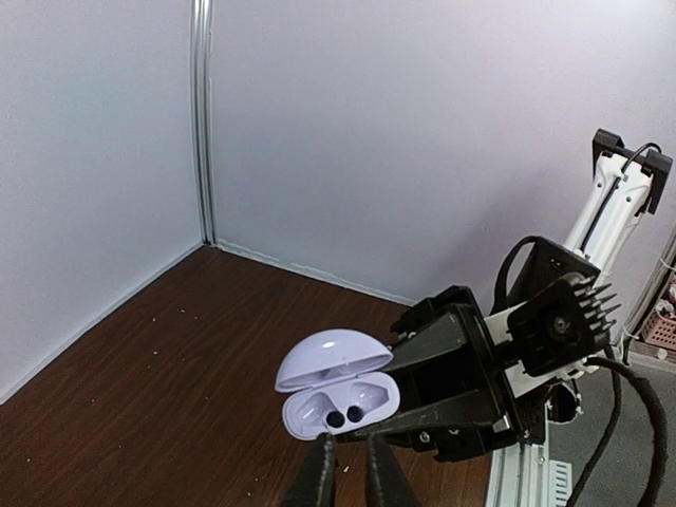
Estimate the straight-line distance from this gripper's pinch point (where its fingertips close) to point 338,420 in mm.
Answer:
41

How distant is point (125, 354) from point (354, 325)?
40.7 cm

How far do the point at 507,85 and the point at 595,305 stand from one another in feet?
1.686

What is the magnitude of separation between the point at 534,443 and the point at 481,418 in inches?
14.93

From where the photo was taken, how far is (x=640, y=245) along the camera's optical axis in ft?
1.681

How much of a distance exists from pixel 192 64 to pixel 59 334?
0.613m

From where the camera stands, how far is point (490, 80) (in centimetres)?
50.1

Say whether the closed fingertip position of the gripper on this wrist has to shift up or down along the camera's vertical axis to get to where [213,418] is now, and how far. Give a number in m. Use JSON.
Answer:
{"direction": "down", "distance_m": 0.161}

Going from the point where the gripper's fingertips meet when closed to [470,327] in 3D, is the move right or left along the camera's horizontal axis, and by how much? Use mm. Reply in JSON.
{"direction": "right", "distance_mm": 67}

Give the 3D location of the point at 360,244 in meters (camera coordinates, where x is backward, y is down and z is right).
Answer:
(-0.739, -0.041, 0.028)

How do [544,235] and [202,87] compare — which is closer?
[544,235]

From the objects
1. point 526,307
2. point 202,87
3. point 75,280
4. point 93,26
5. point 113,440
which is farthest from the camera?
point 202,87

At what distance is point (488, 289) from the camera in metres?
0.674

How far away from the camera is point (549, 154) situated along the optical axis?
1.700 ft

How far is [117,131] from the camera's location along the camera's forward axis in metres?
0.532

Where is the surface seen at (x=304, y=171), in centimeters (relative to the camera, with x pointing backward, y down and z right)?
(-70.7, -18.9, -8.7)

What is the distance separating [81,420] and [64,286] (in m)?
0.247

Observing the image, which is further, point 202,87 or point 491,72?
point 202,87

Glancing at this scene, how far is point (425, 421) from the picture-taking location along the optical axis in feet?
0.489

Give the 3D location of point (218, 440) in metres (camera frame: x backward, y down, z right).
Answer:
(-0.409, 0.233, -0.171)

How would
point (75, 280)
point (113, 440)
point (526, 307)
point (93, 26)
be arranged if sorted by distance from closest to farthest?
point (526, 307)
point (113, 440)
point (93, 26)
point (75, 280)

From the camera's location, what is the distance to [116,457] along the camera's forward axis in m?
0.353

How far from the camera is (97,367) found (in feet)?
1.548

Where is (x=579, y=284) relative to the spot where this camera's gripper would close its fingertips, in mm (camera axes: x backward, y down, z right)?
(-31, -45, 93)

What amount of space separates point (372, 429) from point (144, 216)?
69.7cm

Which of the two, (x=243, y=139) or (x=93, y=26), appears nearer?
(x=93, y=26)

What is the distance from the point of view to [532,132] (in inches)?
20.22
